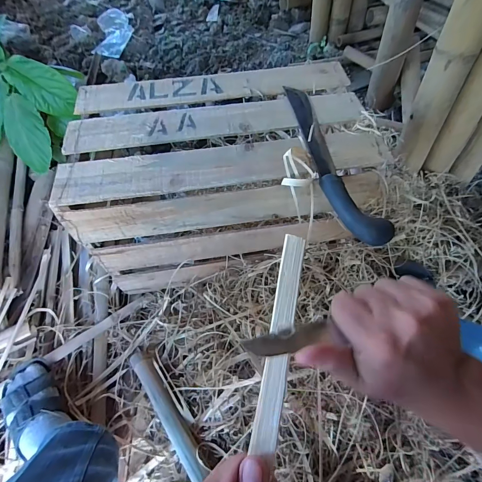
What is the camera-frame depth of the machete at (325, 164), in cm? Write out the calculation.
Edge pixels: (284, 86), (388, 242)
Physical span parallel to the image plane ≈ 33.1 cm
Span in pixels = sqrt((388 - 284)^2 + (242 - 86)^2) = 187 px
Focal length ≈ 310 px
Distance = focal length * physical span / span in pixels = 310 * 33.1 / 187 = 54.9 cm
